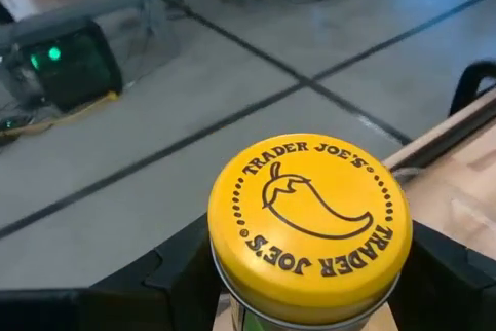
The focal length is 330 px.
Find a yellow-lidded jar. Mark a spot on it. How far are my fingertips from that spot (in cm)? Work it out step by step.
Where the fingertips would meet: at (303, 223), depth ≈ 11.0 cm
Yellow-lidded jar: at (308, 223), depth ≈ 7.3 cm
Ahead = object depth - fingertip depth = 7.3 - 11.0 = -3.7 cm
Right of the fingertips ≈ -0.2 cm
Down from the fingertips ≈ -0.6 cm
Distance = √(ahead² + right² + down²) = √((-3.7)² + (-0.2)² + (-0.6)²) = 3.8 cm
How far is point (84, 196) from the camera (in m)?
1.770
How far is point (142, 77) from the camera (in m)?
2.644
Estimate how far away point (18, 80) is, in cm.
233.0
